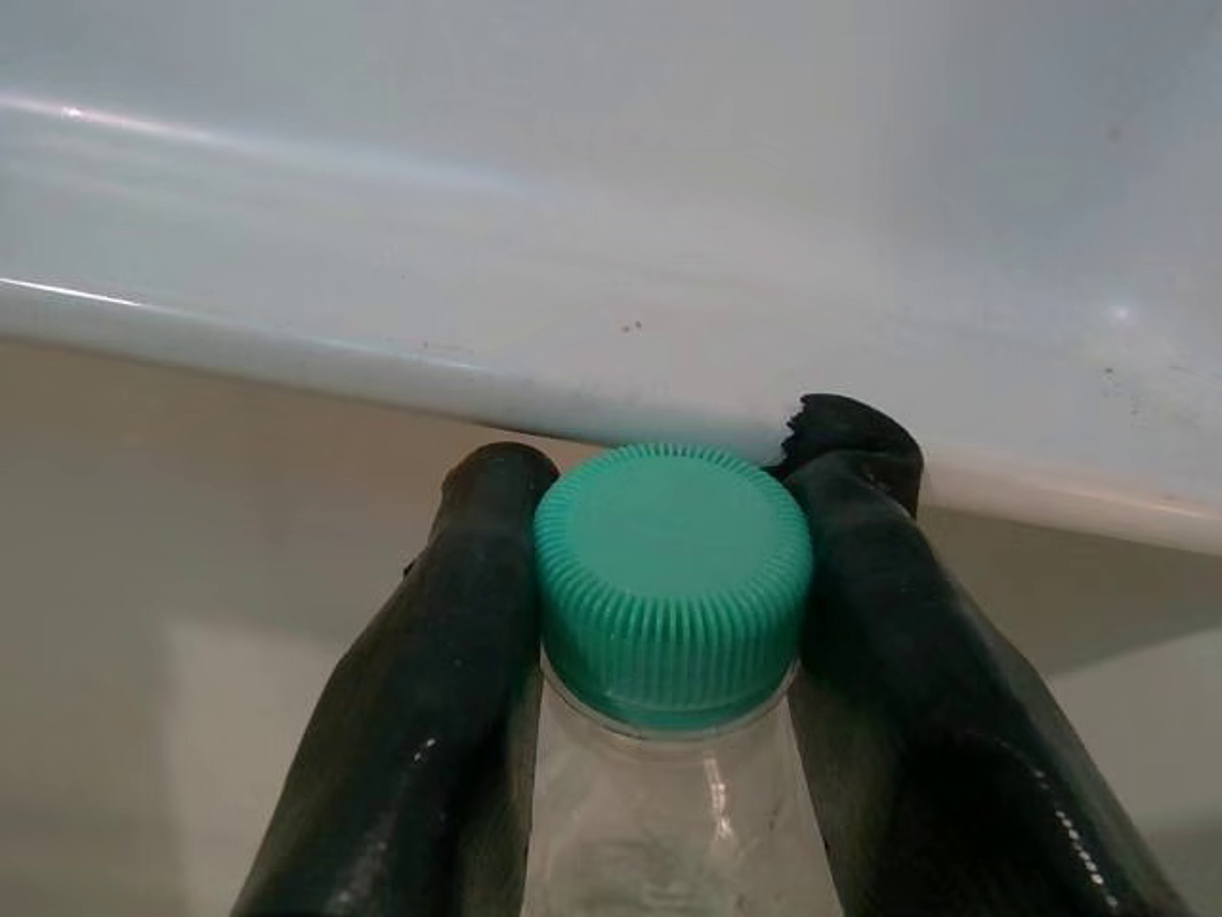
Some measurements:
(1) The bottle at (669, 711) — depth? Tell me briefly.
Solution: Estimated at 2.9 inches.
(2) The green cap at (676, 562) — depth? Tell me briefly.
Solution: Estimated at 3.0 inches.
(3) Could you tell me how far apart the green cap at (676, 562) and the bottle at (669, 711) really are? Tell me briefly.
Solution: Approximately 0.6 inches.
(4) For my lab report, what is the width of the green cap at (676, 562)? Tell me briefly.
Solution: Something like 1.0 inches.
